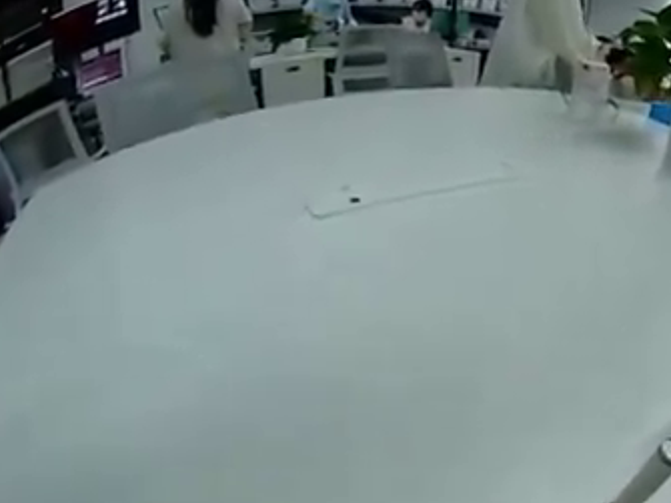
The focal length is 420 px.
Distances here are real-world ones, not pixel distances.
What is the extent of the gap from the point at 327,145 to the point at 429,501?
53.2 centimetres

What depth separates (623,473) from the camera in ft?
0.485

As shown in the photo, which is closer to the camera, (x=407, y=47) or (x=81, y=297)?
(x=81, y=297)

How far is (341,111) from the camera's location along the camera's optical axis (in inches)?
32.52

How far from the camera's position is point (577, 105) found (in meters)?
0.789

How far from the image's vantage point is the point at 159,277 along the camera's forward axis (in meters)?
0.349

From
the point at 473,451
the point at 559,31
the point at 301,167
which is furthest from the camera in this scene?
the point at 559,31

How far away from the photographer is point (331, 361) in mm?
240

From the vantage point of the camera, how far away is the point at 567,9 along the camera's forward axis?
1.064 m

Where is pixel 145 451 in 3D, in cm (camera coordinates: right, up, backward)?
(-11.1, -9.8, -19.9)

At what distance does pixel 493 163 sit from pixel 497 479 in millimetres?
439

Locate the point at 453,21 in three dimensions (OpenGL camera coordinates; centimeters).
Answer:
(95.4, 232.3, -363.1)

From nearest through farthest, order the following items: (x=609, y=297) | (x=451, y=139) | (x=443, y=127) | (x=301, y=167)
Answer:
1. (x=609, y=297)
2. (x=301, y=167)
3. (x=451, y=139)
4. (x=443, y=127)

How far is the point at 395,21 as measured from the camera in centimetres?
472.8

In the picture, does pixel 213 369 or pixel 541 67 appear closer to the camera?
pixel 213 369

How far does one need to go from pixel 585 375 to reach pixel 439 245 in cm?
16.6

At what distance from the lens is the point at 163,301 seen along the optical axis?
1.039 feet

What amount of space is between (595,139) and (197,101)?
982mm

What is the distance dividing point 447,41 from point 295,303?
419.9cm

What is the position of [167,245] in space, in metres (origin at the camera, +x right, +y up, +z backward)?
(-0.167, 0.014, -0.399)

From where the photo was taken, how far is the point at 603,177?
491mm

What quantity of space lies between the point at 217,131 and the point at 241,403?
69.0cm
